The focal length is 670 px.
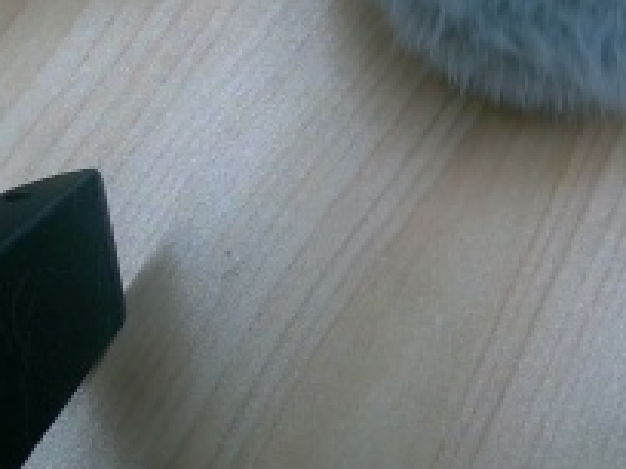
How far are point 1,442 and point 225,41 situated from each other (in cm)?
7.3

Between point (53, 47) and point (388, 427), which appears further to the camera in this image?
point (53, 47)

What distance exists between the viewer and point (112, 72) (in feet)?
0.378

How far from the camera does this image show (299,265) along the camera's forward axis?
10.0 centimetres

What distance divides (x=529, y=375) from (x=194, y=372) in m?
0.046

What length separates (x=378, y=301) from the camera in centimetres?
9.7

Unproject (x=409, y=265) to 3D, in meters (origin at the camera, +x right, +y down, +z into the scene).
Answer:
(0.015, 0.004, 0.098)

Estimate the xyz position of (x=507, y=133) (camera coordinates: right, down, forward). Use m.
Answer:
(0.031, -0.016, 0.104)

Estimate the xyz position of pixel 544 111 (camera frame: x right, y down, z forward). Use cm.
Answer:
(3.8, -2.0, 10.5)

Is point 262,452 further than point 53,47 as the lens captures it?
No

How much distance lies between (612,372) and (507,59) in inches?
1.84

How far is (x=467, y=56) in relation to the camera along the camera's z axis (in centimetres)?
8.8

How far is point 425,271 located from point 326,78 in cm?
3.7

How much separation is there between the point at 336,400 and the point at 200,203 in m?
0.036

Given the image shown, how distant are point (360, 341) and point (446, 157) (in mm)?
32

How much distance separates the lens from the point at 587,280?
9.4 centimetres

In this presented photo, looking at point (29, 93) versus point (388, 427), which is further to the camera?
point (29, 93)

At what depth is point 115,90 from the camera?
0.114 metres

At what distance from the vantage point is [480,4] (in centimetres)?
9.0

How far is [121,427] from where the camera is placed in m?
0.094

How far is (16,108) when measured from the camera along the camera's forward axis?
0.115 meters
